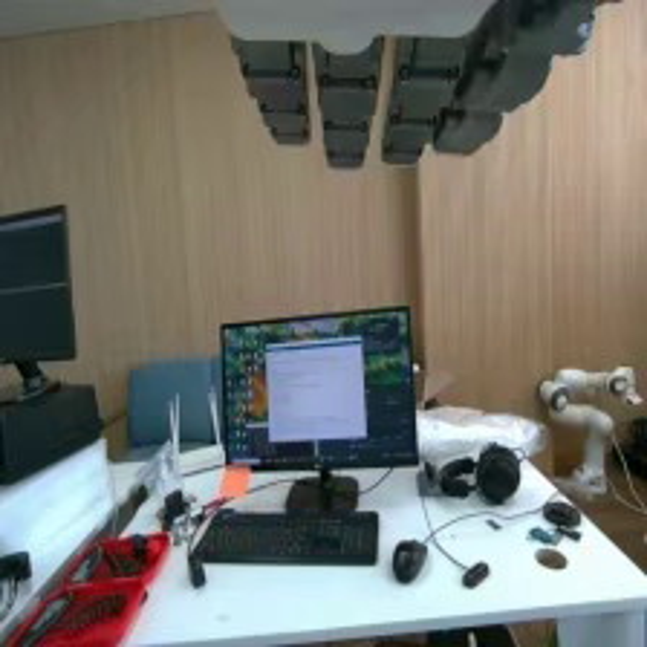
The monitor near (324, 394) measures 52 centimetres across.
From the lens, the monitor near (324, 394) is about 109 centimetres away.
